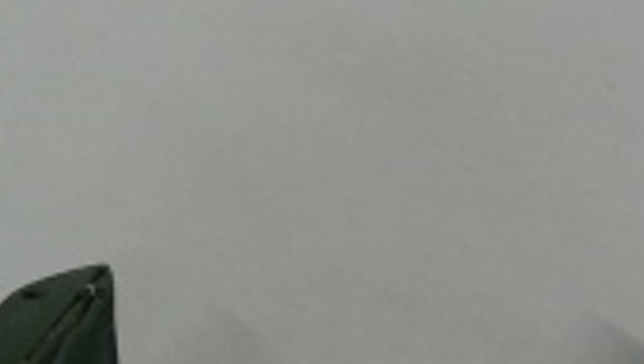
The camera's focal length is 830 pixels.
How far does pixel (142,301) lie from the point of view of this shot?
114 mm
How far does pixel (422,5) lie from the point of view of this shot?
146 mm
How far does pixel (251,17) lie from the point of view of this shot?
145 mm
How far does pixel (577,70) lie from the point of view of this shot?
137 mm
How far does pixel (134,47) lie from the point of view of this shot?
141 mm
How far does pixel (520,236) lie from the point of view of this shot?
119 mm
